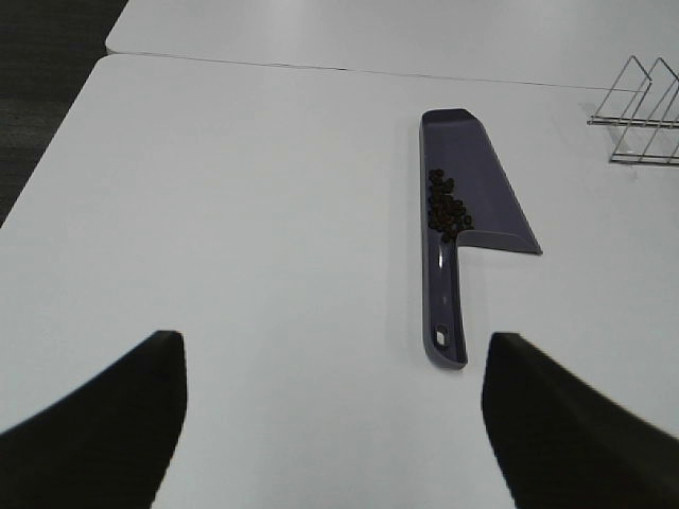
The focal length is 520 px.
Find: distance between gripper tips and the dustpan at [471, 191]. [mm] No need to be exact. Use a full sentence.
Distance from the claw tips to the dustpan is estimated at 441 millimeters.
